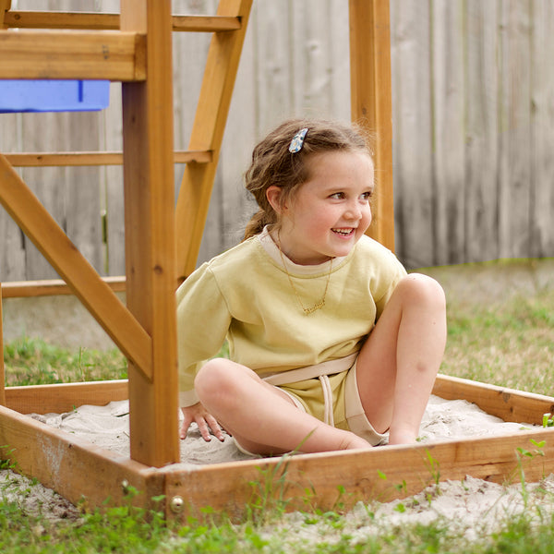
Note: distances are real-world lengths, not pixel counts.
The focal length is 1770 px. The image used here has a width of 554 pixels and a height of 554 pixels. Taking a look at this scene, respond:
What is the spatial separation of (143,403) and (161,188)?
1.49 feet

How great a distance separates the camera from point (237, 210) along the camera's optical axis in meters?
9.62

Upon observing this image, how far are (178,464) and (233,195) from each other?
6.09 metres

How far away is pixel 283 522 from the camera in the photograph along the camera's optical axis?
3439 millimetres

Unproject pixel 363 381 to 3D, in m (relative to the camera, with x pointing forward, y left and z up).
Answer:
(4.49, -0.22, -0.27)

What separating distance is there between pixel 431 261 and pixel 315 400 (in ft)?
19.7

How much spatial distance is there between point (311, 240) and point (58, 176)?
492cm

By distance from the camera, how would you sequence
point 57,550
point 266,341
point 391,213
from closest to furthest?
point 57,550, point 266,341, point 391,213

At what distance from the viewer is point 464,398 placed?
5.73 m

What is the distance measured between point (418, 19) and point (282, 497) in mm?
6951

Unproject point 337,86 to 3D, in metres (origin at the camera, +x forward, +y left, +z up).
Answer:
(9.87, -0.34, 1.06)

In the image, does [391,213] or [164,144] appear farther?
[391,213]

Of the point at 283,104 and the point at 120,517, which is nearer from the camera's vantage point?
the point at 120,517

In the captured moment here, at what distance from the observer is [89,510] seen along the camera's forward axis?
12.4ft

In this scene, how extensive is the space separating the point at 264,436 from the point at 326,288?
0.63 m

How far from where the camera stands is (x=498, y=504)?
3687 mm

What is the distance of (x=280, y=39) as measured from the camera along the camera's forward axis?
31.8 ft

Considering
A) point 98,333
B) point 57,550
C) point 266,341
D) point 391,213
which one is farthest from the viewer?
point 98,333

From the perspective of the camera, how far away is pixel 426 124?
10.3m

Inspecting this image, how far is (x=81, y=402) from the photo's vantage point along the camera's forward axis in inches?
231

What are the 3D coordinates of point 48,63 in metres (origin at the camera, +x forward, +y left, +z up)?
(3.38, 0.44, 0.41)

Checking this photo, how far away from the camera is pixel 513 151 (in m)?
10.8

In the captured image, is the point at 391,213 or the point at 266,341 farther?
the point at 391,213
